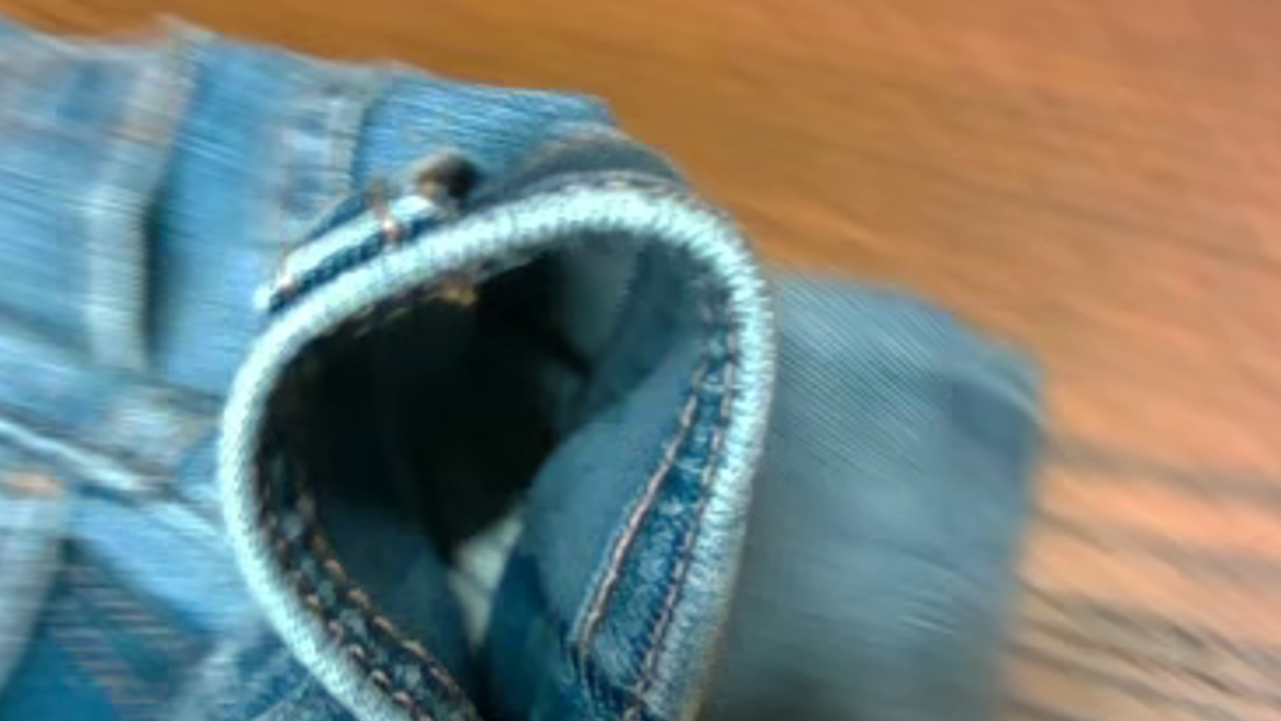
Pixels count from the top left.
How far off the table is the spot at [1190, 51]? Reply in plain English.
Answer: Its height is 0.0 cm.
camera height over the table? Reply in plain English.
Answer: The camera is at 16.1 cm.
